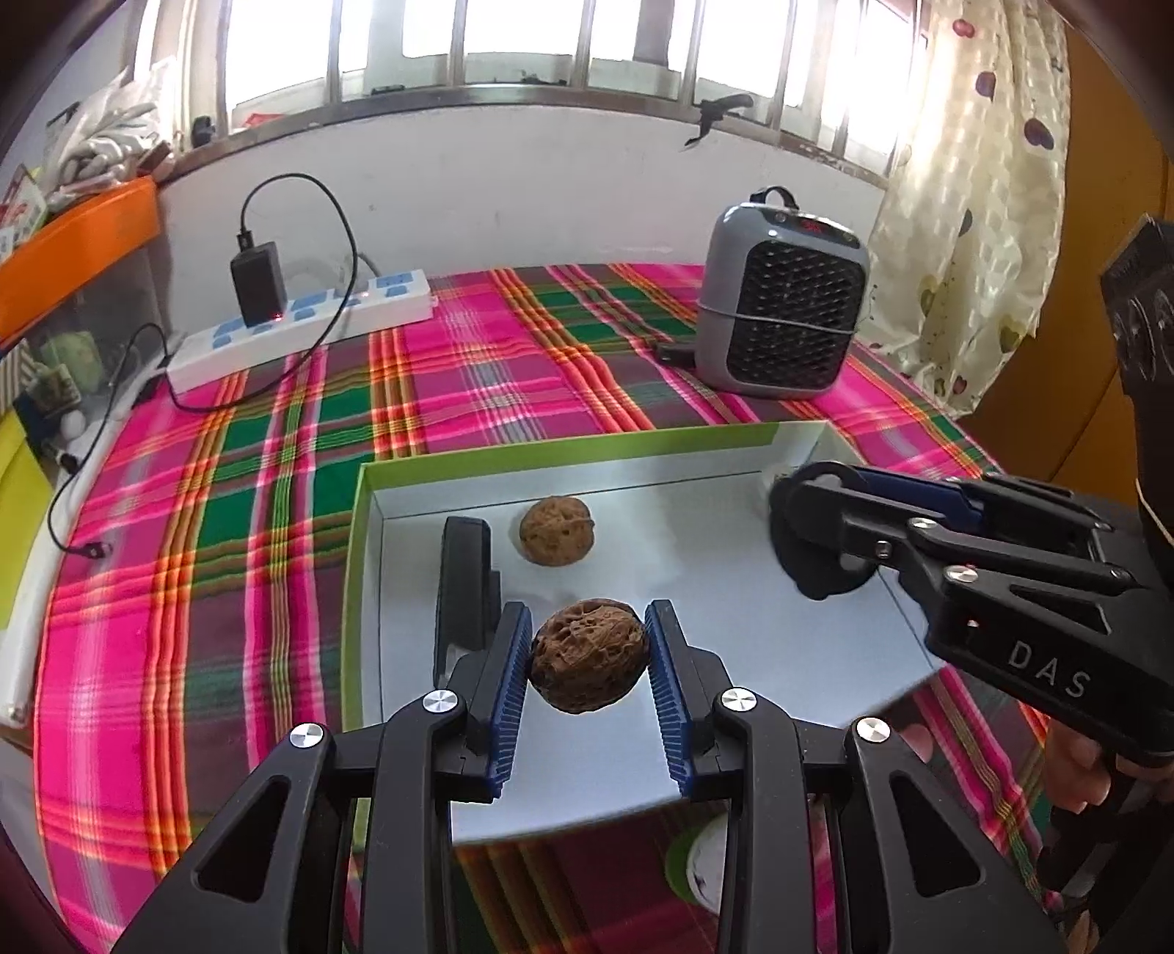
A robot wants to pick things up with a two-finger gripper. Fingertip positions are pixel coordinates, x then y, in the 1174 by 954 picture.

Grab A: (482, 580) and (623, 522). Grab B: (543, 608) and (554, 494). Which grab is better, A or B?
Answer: A

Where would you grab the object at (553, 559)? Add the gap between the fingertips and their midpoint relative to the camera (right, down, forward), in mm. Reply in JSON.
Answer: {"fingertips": [[497, 543], [615, 550]], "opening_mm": 50, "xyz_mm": [-13, 20, 189]}

